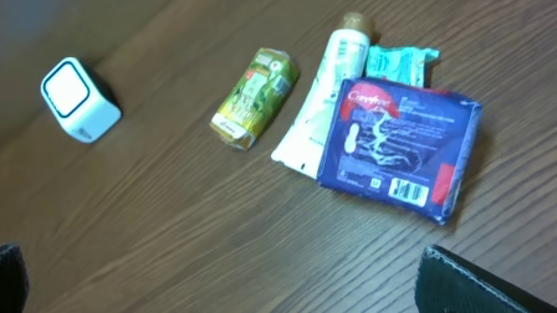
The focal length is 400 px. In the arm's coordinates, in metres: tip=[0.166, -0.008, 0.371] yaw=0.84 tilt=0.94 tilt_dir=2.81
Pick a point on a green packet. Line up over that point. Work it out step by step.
Green packet: at (394, 65)
Going straight down, the gripper lands at: (397, 289)
Offset right in the picture ≈ 0.036 m
Offset up in the picture ≈ 0.240 m
Picture right, in the arm's axes = (cos(yaw), sin(yaw)) = (cos(0.84), sin(0.84)) = (0.667, 0.745)
Picture up, in the arm's axes = (-sin(yaw), cos(yaw)) = (-0.745, 0.667)
Move = offset right × picture right + offset up × picture up = 0.036 × (0.667, 0.745) + 0.240 × (-0.745, 0.667) = (-0.155, 0.187) m
Target = tip + move = (0.166, -0.008) + (-0.155, 0.187) = (0.011, 0.179) m
Length of the move = √((-0.155)² + 0.187²) = 0.243 m
Lined up before the move (within 0.02 m)? 0.243 ≥ 0.02, so no
